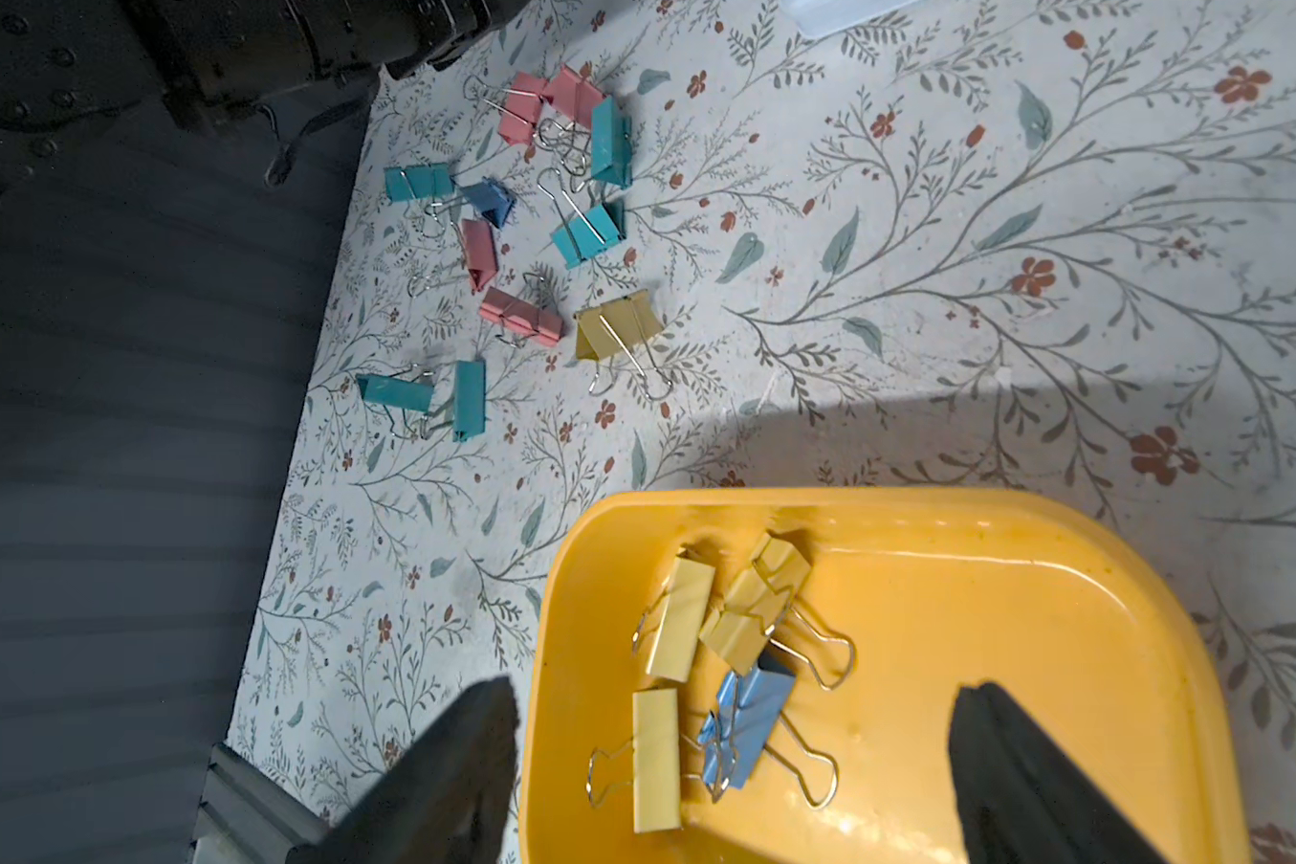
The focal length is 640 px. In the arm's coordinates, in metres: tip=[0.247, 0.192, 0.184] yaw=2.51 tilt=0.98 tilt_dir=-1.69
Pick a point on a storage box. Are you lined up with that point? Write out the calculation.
Storage box: pixel (994, 602)
Where the gripper would land if lowered straight down: (1036, 650)
Offset right in the picture ≈ -0.013 m
Offset up in the picture ≈ 0.014 m
Picture right, in the arm's axes = (cos(yaw), sin(yaw)) = (cos(2.51), sin(2.51)) = (-0.807, 0.590)
Picture up, in the arm's axes = (-sin(yaw), cos(yaw)) = (-0.590, -0.807)
Move = offset right × picture right + offset up × picture up = -0.013 × (-0.807, 0.590) + 0.014 × (-0.590, -0.807) = (0.002, -0.019) m
New position = tip + move = (0.247, 0.192) + (0.002, -0.019) = (0.249, 0.173) m
Length of the move = √(0.002² + (-0.019)²) = 0.019 m
Lined up (within 0.02 m)? 0.019 < 0.02, so yes
